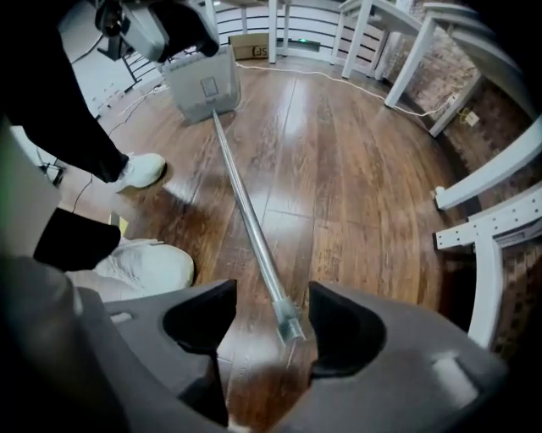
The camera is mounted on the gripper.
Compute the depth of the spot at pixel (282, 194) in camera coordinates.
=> about 268 mm
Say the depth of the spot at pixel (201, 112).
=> about 346 mm
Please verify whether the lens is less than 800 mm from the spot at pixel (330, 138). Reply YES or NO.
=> YES
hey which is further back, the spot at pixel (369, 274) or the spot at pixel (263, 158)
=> the spot at pixel (263, 158)
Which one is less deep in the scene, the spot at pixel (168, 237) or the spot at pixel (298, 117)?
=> the spot at pixel (168, 237)
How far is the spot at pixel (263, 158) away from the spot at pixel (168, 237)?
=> about 293 mm
